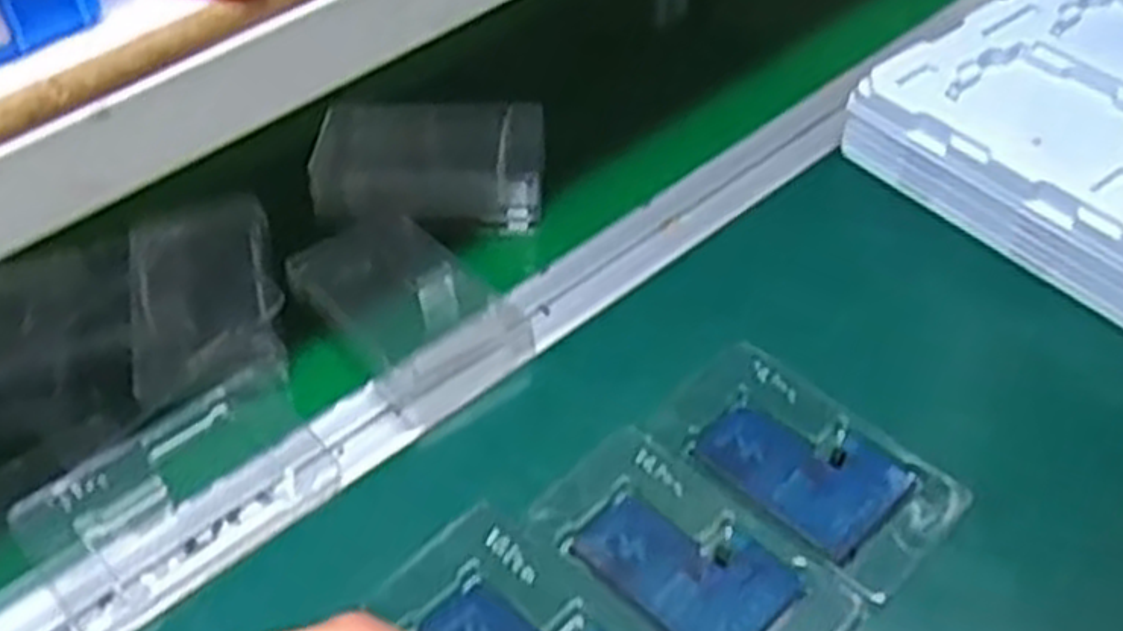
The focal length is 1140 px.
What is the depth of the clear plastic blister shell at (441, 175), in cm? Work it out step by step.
Opposite edges: (307, 164), (545, 167)
True size ≈ 13.6 cm
Apparent size = √((545 - 307)² + (167 - 164)²) = 238 px
Distance = focal length · true size / apparent size = 1140 · 13.6 / 238 = 65.1 cm
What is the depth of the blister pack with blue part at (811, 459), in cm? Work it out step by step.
Opposite edges: (692, 381), (928, 553)
True size ≈ 13.1 cm
Apparent size = √((928 - 692)² + (553 - 381)²) = 292 px
Distance = focal length · true size / apparent size = 1140 · 13.1 / 292 = 51.1 cm
